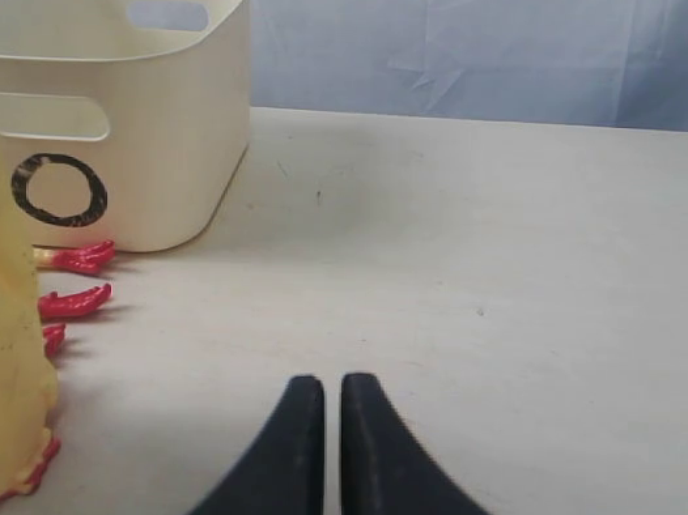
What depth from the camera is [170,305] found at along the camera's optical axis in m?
0.411

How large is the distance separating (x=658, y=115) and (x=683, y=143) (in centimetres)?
12.9

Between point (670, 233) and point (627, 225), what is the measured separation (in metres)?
0.030

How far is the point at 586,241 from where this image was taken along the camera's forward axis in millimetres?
480

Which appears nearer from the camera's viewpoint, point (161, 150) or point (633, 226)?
point (161, 150)

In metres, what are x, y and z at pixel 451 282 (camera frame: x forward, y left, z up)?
(0.436, -0.073, -0.017)

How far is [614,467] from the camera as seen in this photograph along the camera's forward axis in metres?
0.318

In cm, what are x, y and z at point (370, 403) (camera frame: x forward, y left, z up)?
(10.4, -0.4, -2.3)

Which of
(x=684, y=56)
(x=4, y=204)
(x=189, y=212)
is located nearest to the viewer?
(x=4, y=204)

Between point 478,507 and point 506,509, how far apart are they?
0.246m

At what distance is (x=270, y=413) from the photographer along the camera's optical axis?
340 millimetres

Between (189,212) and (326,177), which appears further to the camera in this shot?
(326,177)

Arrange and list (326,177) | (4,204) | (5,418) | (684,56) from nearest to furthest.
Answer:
(4,204) < (5,418) < (326,177) < (684,56)

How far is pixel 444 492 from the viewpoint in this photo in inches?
3.12

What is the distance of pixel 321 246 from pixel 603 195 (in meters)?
0.244

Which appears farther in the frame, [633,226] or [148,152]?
[633,226]

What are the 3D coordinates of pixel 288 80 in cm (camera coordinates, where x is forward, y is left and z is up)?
(79.2, 6.9, 21.9)

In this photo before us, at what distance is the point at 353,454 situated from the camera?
96mm

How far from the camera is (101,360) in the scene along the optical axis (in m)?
0.369

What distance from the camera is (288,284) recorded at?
432 millimetres

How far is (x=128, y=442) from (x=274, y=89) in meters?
0.567

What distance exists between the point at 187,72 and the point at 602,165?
0.379m

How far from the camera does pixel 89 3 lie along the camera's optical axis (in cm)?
57.0
